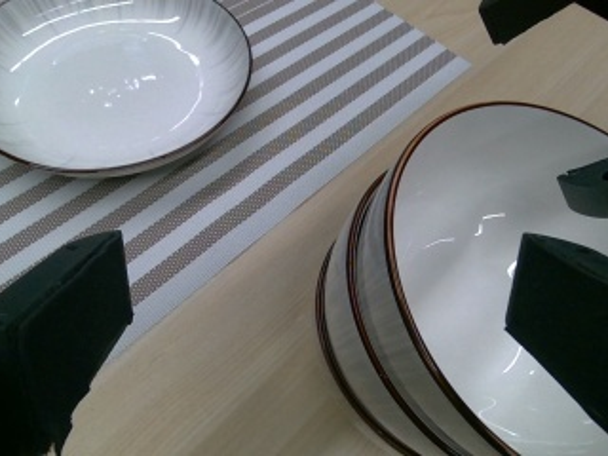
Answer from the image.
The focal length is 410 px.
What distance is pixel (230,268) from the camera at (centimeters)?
23.1
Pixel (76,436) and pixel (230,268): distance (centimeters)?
10.8
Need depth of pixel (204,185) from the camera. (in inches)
10.0
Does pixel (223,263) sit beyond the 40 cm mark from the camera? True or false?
False
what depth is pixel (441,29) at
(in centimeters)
37.0
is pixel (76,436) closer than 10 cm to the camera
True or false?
False
